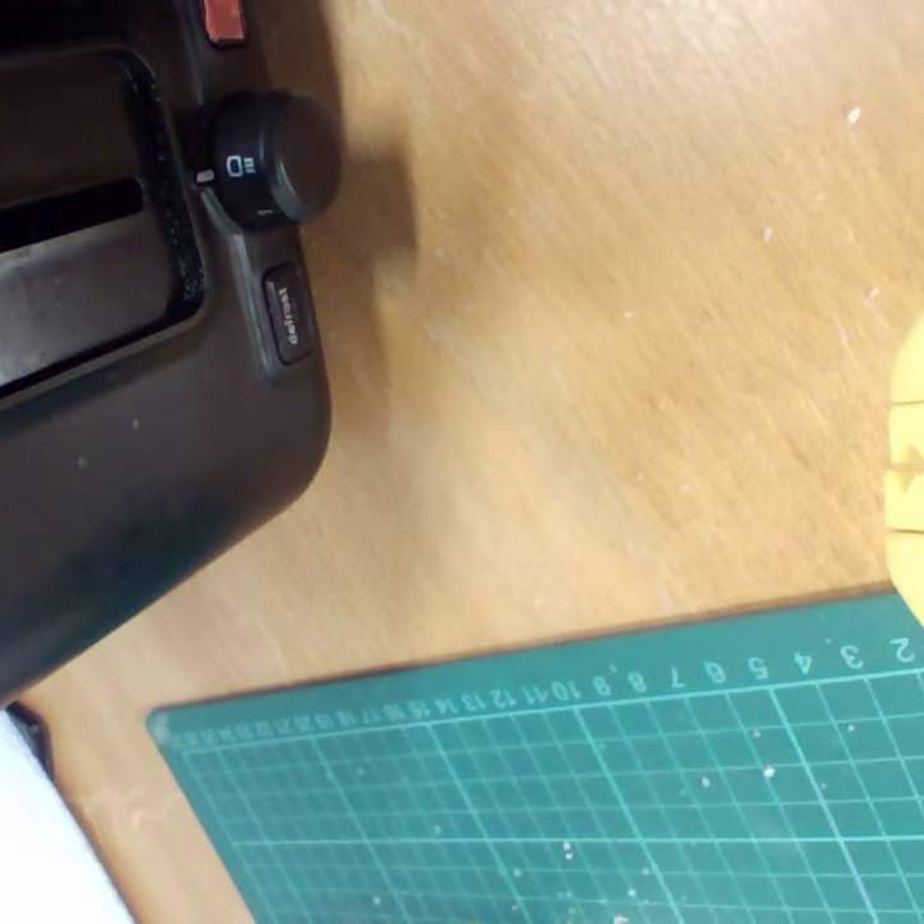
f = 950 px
Q1. 2.5cm of clearance, enough for the black knob?
A1. nope

Q2. Depth of the black knob from the viewer? Give it in cm.
A2. 24.9cm

